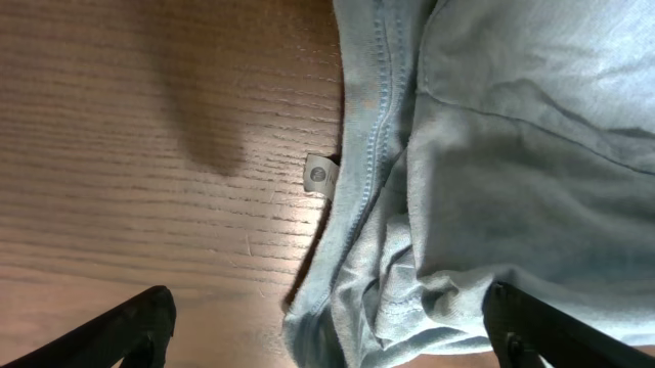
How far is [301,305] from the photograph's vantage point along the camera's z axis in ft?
0.54

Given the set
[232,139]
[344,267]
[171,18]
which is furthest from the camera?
[344,267]

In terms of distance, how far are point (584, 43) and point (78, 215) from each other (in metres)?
0.20

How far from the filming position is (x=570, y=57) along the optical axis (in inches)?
4.46

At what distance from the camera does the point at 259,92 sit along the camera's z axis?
0.12 m

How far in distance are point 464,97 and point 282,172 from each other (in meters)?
0.07

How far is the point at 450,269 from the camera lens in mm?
125

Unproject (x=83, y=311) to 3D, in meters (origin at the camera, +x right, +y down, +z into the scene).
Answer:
(-0.120, 0.062, 0.160)

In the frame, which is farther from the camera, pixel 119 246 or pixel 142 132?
pixel 119 246

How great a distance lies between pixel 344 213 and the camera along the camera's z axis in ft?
0.46

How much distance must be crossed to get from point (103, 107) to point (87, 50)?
0.062 feet

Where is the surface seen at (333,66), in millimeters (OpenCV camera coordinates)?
(1, -41, 115)

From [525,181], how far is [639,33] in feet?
0.19

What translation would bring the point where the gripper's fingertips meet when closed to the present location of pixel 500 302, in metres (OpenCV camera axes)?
(0.046, -0.003, -0.008)

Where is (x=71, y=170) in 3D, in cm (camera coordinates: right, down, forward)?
(-9.9, -0.5, 12.5)

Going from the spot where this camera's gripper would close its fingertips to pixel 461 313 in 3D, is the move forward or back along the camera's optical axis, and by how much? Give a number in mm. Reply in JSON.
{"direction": "forward", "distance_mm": 26}

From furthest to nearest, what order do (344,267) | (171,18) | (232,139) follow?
(344,267) → (232,139) → (171,18)

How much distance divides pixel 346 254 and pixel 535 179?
8.2 cm

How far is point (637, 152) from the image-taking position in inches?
4.98

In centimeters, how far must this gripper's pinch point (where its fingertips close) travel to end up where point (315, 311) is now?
8.0

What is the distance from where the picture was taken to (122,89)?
0.371ft

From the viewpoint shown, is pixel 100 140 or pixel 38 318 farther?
pixel 38 318

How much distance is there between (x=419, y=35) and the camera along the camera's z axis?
112 millimetres

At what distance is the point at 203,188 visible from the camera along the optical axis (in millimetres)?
134

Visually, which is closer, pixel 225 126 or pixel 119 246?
pixel 225 126

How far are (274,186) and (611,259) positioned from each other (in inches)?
5.23

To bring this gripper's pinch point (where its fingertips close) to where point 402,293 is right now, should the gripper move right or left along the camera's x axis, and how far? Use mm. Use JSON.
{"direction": "right", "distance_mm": 32}
